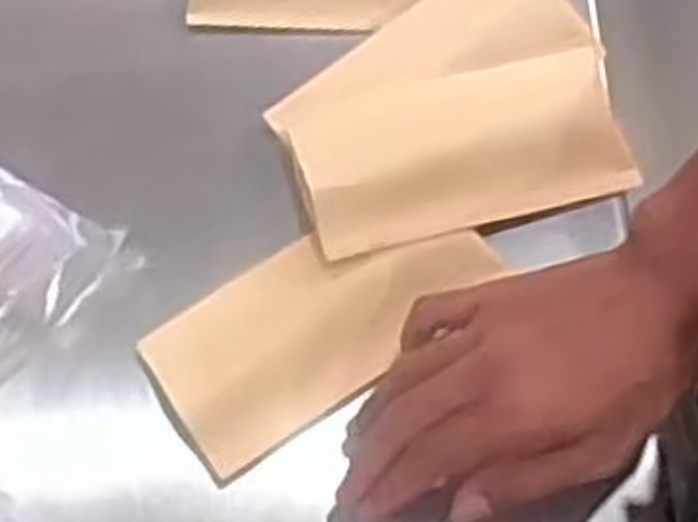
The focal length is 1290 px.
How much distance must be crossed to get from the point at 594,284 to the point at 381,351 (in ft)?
0.400

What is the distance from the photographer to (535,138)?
2.023 feet

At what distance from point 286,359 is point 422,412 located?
9.2 centimetres

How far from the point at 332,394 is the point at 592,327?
141mm

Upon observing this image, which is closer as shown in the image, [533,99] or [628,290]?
[628,290]

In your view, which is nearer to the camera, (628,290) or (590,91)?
(628,290)

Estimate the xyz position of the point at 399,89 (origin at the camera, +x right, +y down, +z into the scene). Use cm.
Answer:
(2.4, -8.1, 61.0)

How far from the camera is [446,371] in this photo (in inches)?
20.45

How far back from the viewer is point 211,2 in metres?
0.653

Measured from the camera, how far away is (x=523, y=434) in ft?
1.649

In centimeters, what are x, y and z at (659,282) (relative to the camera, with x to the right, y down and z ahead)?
(12.1, 0.9, 49.6)

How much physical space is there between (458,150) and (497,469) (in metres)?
0.163

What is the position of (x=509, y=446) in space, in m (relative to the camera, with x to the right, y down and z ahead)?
(0.064, 0.073, 0.512)

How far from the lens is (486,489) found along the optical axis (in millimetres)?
517

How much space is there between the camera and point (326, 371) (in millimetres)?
592

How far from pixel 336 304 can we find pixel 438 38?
142mm

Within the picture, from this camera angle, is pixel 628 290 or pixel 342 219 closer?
pixel 628 290

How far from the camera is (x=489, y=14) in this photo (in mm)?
634

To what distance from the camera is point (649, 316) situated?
495 mm

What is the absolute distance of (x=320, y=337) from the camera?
593 millimetres
